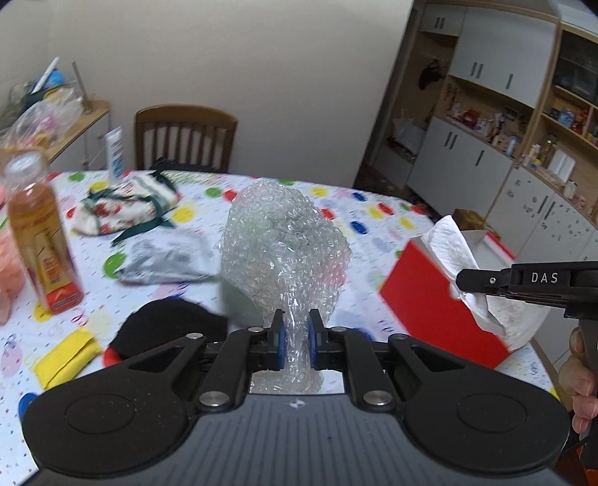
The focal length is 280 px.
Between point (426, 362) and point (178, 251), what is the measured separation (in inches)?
12.17

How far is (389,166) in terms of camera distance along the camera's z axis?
2.82m

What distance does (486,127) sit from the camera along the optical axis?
1915 millimetres

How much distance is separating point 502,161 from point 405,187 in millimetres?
1129

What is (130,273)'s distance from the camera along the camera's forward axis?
0.30m

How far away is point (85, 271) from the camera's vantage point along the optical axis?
0.29 metres

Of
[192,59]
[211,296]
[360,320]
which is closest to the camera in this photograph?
[211,296]

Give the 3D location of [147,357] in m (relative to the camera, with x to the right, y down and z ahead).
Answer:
(-0.046, 0.033, 0.072)

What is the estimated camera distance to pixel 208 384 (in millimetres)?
62

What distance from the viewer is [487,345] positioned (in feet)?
0.80

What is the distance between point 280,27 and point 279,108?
1.217ft

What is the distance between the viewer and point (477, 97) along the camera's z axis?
1912 mm

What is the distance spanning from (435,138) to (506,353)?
2.47 m

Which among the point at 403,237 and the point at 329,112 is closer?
the point at 403,237

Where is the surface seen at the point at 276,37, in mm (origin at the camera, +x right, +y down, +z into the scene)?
(-81, -854, 894)

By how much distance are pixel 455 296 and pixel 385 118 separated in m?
2.99

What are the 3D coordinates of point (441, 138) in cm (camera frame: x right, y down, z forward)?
(129.2, -97.3, 210.9)

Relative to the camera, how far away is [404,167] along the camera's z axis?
259.7 centimetres

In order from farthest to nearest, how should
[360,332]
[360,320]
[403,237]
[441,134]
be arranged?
1. [441,134]
2. [403,237]
3. [360,320]
4. [360,332]

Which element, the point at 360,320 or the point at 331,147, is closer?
the point at 360,320

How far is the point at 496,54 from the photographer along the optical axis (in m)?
1.37

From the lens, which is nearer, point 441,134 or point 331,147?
point 331,147

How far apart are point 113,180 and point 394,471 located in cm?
56.9
